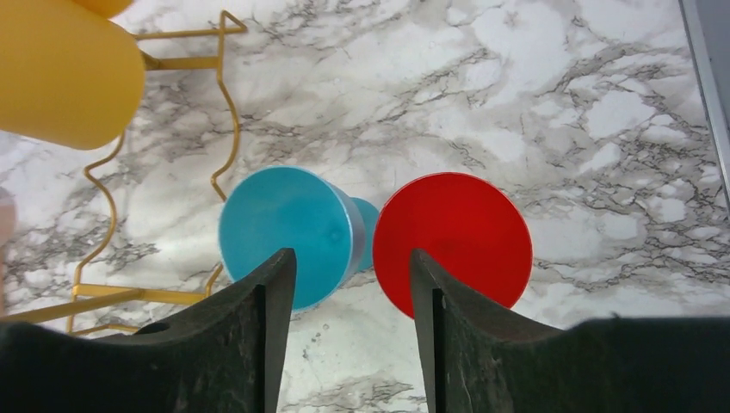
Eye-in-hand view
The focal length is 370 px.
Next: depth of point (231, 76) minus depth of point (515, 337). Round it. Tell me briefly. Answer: 35 cm behind.
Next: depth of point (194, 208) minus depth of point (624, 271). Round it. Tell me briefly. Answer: 8 cm behind.
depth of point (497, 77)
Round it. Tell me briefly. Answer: Maybe 36 cm.
